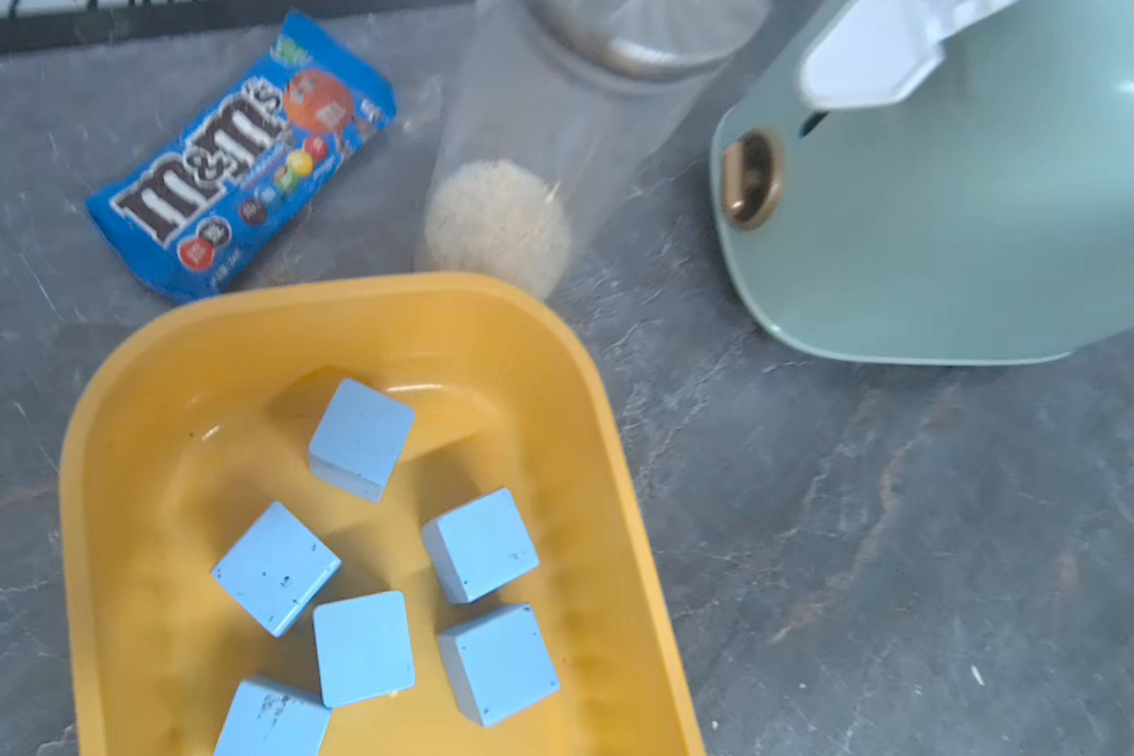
### Could a parallel gripper set to 5 inches close around the blue candy packet at (x=245, y=157)? Format: JSON
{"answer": true}

### How long is the blue candy packet at (x=245, y=157) from one end to the other in inches? No need to be exact. Format: JSON
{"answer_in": 5}

### When you look at this photo, can you tell me which of the two, the blue candy packet at (x=245, y=157) or the yellow tray at (x=411, y=289), is positioned farther away from the camera that took it? Format: JSON
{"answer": "blue candy packet"}

